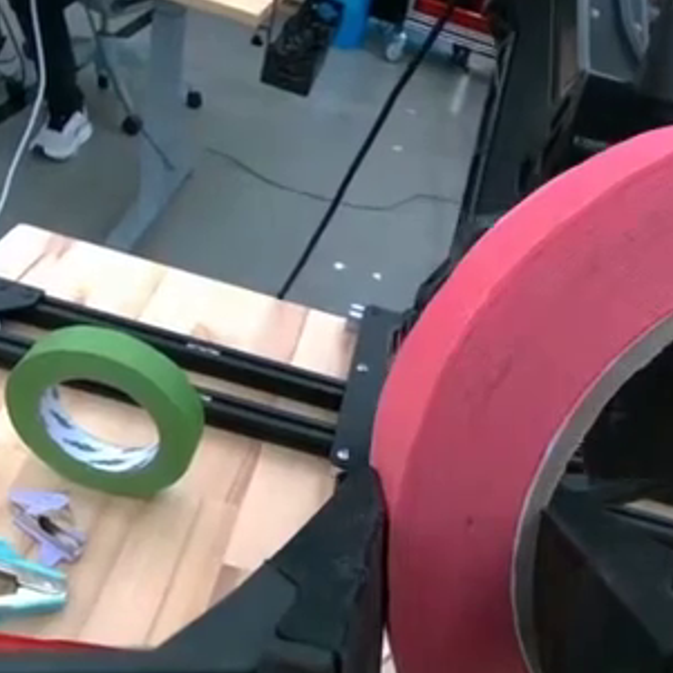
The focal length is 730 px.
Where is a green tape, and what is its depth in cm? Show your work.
Position in the image: (81, 354)
Endpoints: (16, 367), (194, 456)
Apparent size = √((194 - 16)² + (456 - 367)²) = 199 px
Physical size ≈ 11.9 cm
Distance from the camera = focal length · physical size / apparent size = 730 · 11.9 / 199 = 43.7 cm
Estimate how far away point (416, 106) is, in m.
3.644
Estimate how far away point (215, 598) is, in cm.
45.8
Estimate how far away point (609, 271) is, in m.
0.082
